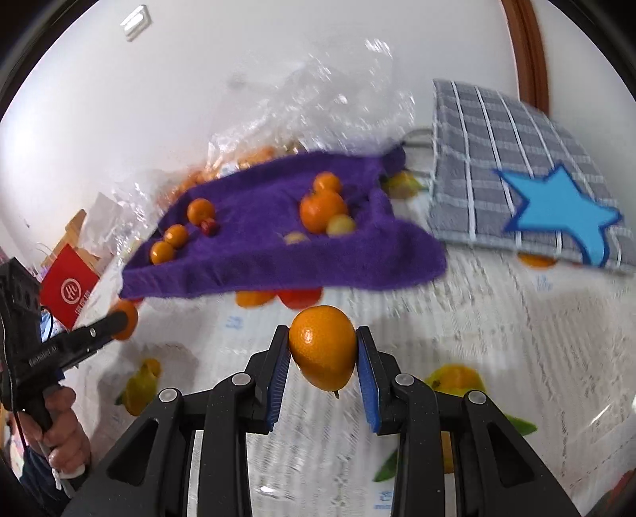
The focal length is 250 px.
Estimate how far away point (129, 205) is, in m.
0.400
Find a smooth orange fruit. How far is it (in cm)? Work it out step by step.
Position in the image: (323, 345)
Opposite edges: (289, 348), (356, 348)
Size in the image = 356 - 289 = 67 px
Physical size: about 3.0 cm
Distance from the camera = focal length * physical size / size in the image = 250 * 3.0 / 67 = 11.2 cm
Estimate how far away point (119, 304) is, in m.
0.173
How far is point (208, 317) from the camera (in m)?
0.205
